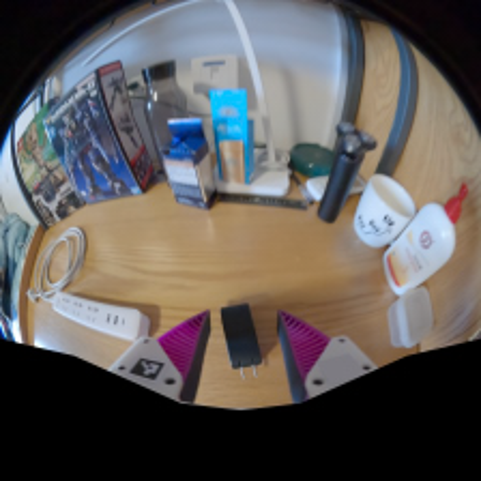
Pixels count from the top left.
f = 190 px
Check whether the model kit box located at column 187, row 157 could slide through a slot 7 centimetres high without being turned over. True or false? false
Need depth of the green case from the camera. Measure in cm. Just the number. 34.0
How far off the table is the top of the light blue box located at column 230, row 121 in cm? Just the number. 18.1
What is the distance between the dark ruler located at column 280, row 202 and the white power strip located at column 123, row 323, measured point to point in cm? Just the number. 30.2
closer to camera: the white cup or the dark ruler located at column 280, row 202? white cup
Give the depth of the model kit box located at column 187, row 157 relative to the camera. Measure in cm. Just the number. 23.1
